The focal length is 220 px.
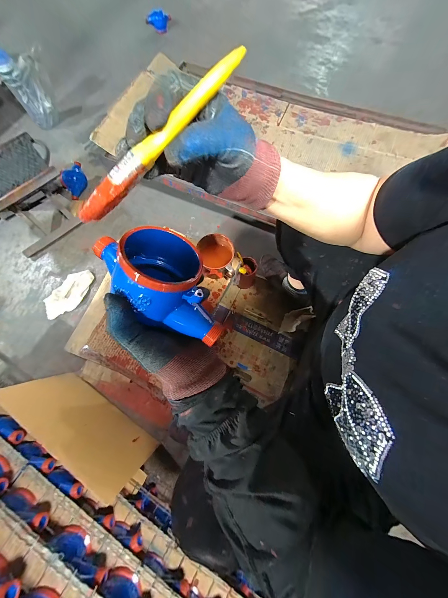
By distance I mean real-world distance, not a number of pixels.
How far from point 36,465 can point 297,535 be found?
0.540 meters

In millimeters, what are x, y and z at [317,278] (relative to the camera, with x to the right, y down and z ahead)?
(189, -42, 441)

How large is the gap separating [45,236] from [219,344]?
2.864 feet

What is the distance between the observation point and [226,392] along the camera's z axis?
0.227 m

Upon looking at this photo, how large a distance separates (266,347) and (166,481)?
1.699ft

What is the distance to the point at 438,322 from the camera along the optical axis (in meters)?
0.168

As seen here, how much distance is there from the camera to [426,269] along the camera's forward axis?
18.4cm

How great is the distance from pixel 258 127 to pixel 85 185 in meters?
0.830

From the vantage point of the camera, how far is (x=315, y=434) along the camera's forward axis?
0.326 metres

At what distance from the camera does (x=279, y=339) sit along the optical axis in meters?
0.765

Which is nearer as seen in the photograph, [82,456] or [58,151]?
[82,456]

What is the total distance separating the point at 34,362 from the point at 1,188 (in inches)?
24.29

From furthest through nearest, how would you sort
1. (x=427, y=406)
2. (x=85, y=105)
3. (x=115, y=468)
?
(x=85, y=105), (x=115, y=468), (x=427, y=406)

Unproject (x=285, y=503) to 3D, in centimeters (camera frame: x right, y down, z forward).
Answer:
(5.5, 18.4, 19.6)

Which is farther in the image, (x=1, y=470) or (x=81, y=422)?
(x=81, y=422)

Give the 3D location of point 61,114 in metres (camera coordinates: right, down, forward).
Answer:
(-0.882, -1.001, 1.182)

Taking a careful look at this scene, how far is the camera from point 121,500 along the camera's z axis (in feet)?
1.575

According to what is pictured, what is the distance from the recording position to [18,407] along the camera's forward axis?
51.7 centimetres

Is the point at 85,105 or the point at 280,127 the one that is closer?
the point at 280,127

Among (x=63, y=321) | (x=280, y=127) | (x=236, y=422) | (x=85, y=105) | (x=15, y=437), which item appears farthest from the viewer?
(x=85, y=105)

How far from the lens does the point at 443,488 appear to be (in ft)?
0.426

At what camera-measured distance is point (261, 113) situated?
992 mm

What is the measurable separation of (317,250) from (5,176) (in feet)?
3.501
